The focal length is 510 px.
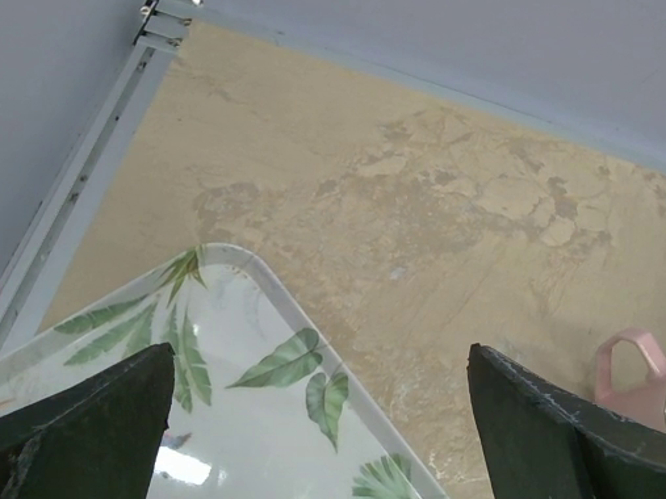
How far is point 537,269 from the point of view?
0.458 m

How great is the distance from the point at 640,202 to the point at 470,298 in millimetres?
234

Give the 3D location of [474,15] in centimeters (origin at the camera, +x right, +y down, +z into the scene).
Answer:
(13.2, -21.7, 47.9)

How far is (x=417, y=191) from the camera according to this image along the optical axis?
0.472m

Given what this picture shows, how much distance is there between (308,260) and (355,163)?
0.109 m

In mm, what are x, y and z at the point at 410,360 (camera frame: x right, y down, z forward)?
(61, 88, 400)

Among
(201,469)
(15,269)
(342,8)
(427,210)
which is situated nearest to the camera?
(201,469)

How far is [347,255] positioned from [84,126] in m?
0.261

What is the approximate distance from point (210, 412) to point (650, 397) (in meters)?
0.291

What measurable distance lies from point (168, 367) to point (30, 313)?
0.290 metres

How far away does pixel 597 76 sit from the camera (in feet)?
1.648

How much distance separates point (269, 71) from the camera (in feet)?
1.644

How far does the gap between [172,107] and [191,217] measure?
0.113 m

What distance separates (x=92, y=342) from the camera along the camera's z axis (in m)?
0.357

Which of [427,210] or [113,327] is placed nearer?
[113,327]

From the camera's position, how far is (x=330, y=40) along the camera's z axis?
532 mm

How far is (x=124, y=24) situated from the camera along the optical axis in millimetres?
509

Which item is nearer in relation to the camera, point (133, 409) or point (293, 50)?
point (133, 409)

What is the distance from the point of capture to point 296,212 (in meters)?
0.439

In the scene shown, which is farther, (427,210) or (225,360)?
(427,210)

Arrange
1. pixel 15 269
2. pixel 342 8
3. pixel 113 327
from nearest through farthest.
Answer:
pixel 113 327, pixel 15 269, pixel 342 8

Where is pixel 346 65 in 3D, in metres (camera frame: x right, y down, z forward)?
(0.014, -0.186, 0.525)

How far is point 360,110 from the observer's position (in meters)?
0.500
